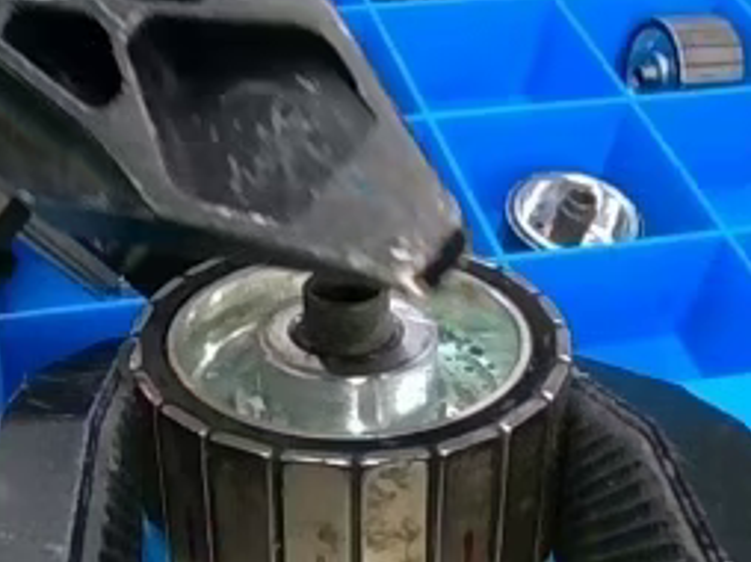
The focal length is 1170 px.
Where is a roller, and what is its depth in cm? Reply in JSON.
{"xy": [350, 465], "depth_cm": 8.0}
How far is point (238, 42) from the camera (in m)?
0.087
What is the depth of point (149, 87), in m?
0.086
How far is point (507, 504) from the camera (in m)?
0.085
